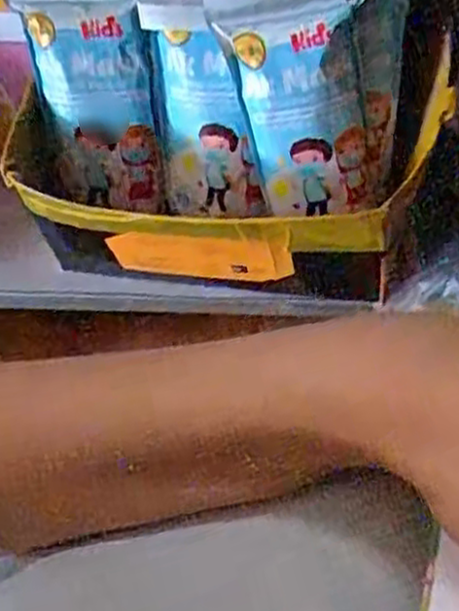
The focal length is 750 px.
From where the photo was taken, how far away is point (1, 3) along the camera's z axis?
0.56m

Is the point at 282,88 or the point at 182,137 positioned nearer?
the point at 282,88

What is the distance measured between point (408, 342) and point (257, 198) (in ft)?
1.37

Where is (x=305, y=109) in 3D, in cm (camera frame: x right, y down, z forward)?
(5.3, -13.6, 51.7)

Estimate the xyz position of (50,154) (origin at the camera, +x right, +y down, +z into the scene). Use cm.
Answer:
(-14.1, -11.9, 60.6)

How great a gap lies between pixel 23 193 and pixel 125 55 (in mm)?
123

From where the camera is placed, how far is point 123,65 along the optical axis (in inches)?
21.67

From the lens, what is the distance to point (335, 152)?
538 millimetres

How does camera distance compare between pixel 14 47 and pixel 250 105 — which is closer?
pixel 250 105

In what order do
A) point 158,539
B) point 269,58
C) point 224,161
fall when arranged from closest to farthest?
point 158,539 < point 269,58 < point 224,161

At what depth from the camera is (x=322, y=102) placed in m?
0.52

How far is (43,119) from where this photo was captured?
0.58 meters

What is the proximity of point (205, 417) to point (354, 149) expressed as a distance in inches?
15.77

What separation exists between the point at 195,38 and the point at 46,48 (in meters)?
0.11

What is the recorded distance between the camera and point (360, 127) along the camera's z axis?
1.747 ft

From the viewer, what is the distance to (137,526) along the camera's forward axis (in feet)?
0.76

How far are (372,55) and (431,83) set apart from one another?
56 mm

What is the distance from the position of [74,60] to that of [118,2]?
5.1 cm

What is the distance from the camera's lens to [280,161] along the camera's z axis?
0.54m

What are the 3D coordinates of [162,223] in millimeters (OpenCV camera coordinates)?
(-44, -55, 506)

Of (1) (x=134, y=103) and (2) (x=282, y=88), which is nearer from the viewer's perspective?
(2) (x=282, y=88)

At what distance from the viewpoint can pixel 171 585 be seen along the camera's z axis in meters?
0.22

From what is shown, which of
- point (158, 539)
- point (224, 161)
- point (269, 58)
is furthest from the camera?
point (224, 161)
